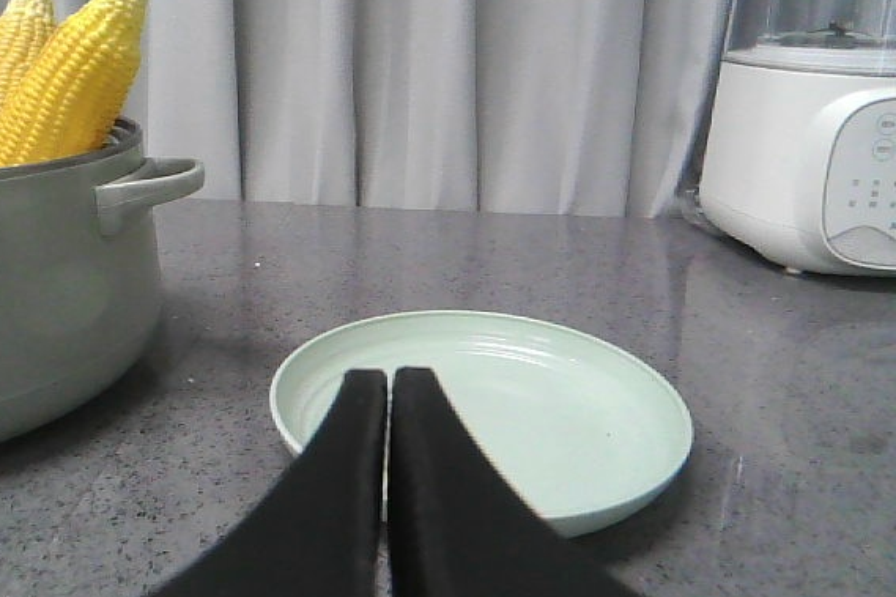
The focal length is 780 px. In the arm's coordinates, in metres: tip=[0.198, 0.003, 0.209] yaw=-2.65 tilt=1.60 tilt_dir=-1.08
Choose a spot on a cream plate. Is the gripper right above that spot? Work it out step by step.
Cream plate: pixel (578, 424)
Spot straight below the gripper: below the picture
Error right in the picture: about 0.098 m
Error up in the picture: about 0.229 m
Picture right, in the arm's axes = (cos(yaw), sin(yaw)) = (cos(-2.65), sin(-2.65)) = (-0.882, -0.472)
Picture up, in the arm's axes = (-sin(yaw), cos(yaw)) = (0.472, -0.882)
Move = error right * picture right + error up * picture up = 0.098 * (-0.882, -0.472) + 0.229 * (0.472, -0.882) = (0.022, -0.248) m
Target = tip + move = (0.198, 0.003) + (0.022, -0.248) = (0.220, -0.245) m
Distance to move = sqrt(0.022^2 + (-0.248)^2) = 0.249 m
Lined up (within 0.02 m)? 0.249 >= 0.02, so no
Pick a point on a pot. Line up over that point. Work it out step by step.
Pot: pixel (25, 271)
Spot straight below the gripper: below the picture
Error right in the picture: about -0.153 m
Error up in the picture: about 0.211 m
Picture right, in the arm's axes = (cos(yaw), sin(yaw)) = (cos(-2.65), sin(-2.65)) = (-0.882, -0.472)
Picture up, in the arm's axes = (-sin(yaw), cos(yaw)) = (0.472, -0.882)
Move = error right * picture right + error up * picture up = -0.153 * (-0.882, -0.472) + 0.211 * (0.472, -0.882) = (0.235, -0.114) m
Target = tip + move = (0.198, 0.003) + (0.235, -0.114) = (0.433, -0.111) m
Distance to move = sqrt(0.235^2 + (-0.114)^2) = 0.261 m
Lined up before moving (within 0.02 m)? 0.261 >= 0.02, so no
